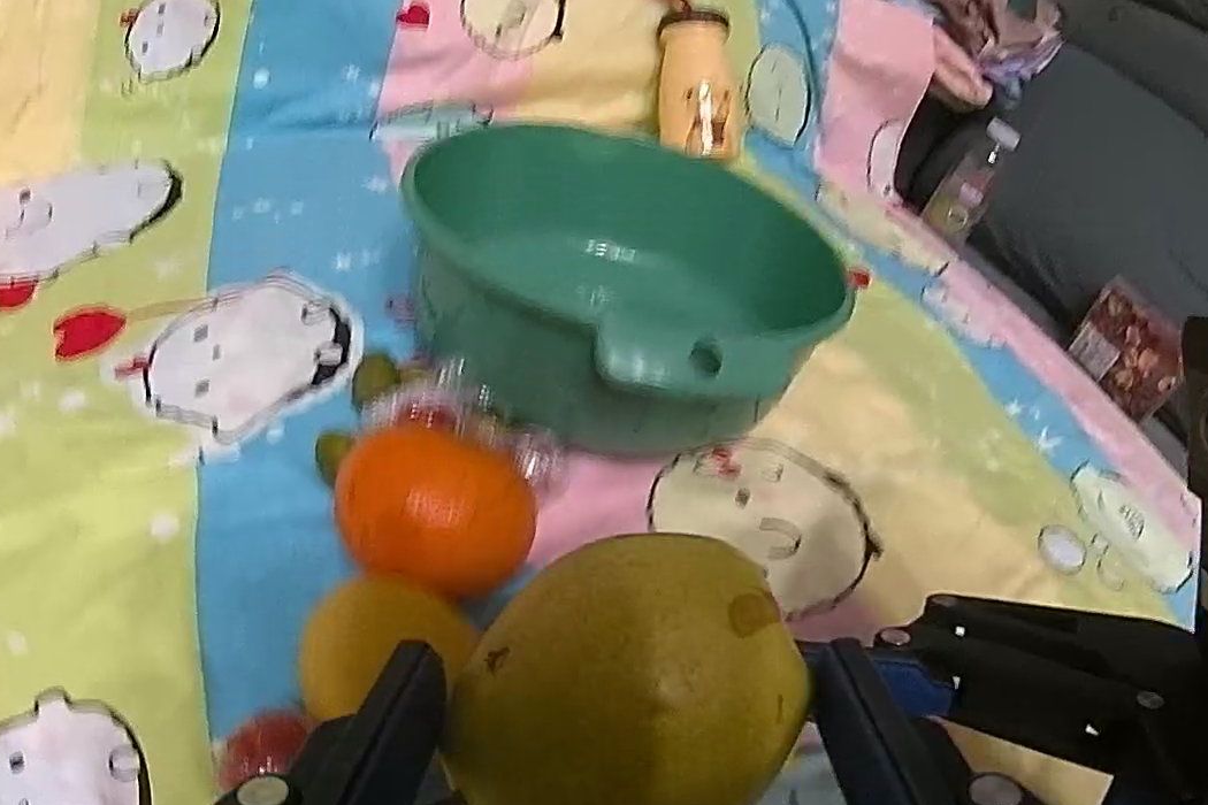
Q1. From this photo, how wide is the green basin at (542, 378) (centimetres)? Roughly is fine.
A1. Approximately 17 centimetres.

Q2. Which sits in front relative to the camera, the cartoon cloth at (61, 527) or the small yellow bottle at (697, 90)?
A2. That would be the cartoon cloth.

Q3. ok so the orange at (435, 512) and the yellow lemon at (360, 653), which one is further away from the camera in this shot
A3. It would be the orange.

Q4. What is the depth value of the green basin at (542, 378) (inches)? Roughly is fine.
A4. Depth: 10 inches.

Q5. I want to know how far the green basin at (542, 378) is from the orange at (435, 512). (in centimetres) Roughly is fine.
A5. Around 7 centimetres, point to point.

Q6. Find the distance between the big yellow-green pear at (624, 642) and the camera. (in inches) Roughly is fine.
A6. Close to 4 inches.

